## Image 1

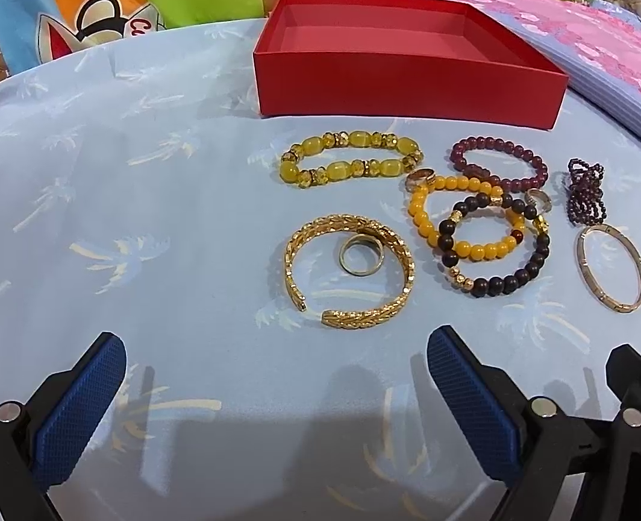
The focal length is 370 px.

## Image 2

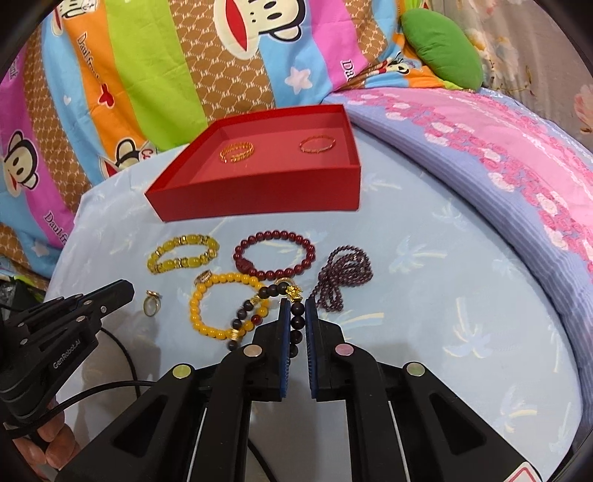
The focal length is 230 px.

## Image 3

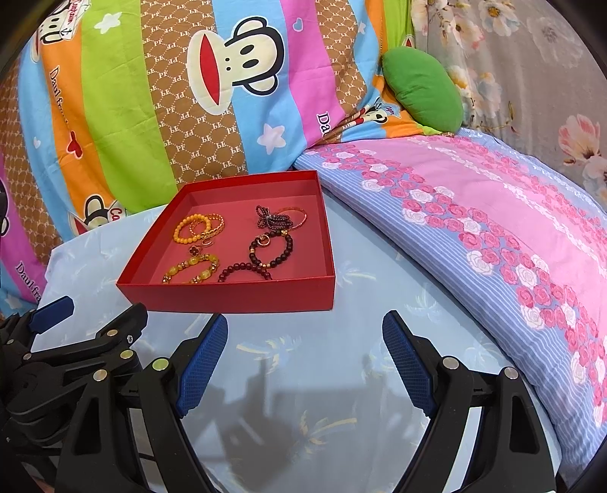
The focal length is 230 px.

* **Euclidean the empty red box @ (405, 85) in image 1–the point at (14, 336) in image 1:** 0.28m.
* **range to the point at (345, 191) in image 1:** 0.20m.
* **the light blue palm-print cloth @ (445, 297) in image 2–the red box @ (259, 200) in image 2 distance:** 0.19m.
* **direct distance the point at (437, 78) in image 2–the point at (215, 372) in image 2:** 0.84m.
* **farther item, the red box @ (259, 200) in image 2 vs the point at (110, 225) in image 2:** The point at (110, 225) in image 2.
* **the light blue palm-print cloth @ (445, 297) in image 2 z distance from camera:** 0.15m.
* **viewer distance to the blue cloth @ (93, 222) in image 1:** 0.19m.
